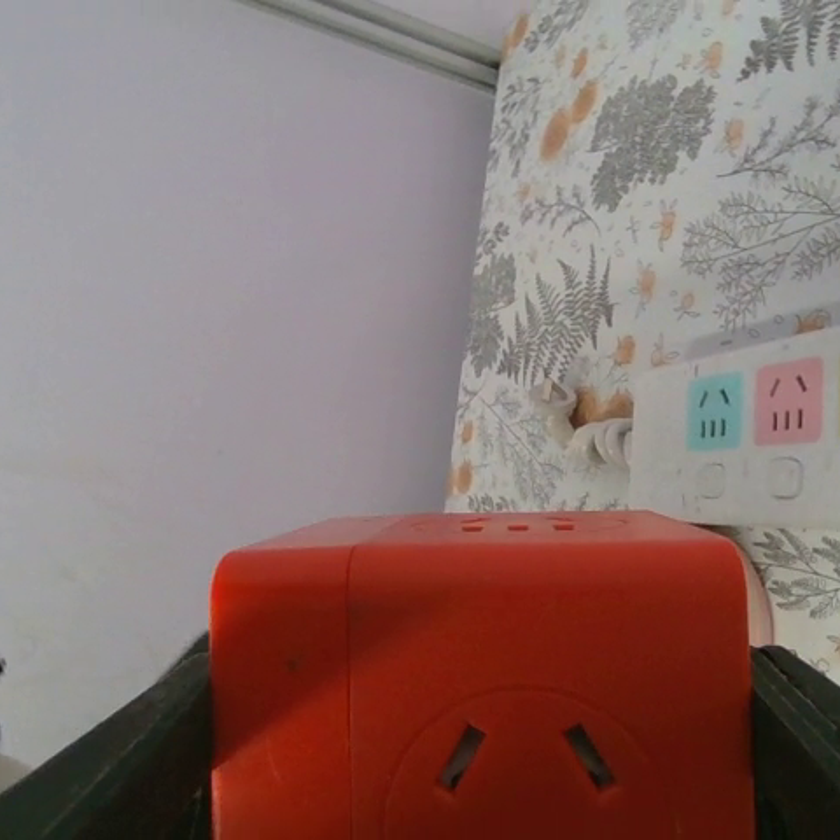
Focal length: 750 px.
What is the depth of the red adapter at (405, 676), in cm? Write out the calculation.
Real span ≈ 5.9 cm
Edge pixels: (210, 676), (749, 676)
Apparent span = 749 − 210 = 539 px
Depth = focal length × real span ÷ apparent span = 750 × 5.9 ÷ 539 = 8.2 cm
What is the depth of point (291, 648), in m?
0.082
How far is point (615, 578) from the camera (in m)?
0.083
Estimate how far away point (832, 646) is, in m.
0.307
